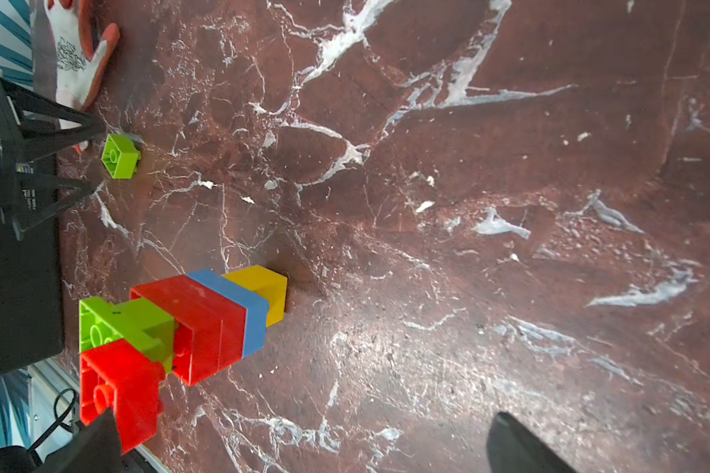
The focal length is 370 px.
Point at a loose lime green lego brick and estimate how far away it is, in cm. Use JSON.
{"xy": [120, 155], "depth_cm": 37.4}
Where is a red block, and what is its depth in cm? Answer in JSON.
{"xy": [194, 318], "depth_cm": 20.3}
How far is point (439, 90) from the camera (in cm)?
20.3
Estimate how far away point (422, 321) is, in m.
0.22
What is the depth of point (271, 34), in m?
0.27
